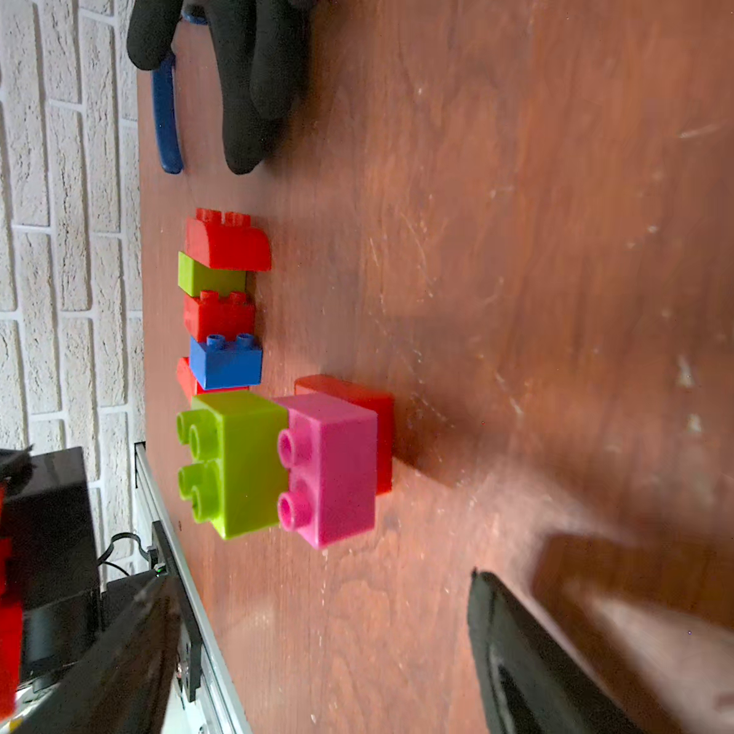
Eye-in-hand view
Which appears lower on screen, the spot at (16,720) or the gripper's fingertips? The spot at (16,720)
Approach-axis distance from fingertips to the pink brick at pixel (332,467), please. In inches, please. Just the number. 0.8
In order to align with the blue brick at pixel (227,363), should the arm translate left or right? left
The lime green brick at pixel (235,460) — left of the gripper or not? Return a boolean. True
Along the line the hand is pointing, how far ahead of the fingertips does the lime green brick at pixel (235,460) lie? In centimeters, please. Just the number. 2.4
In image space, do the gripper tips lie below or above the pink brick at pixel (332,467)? Below
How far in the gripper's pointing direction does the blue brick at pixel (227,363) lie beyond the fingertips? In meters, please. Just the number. 0.128
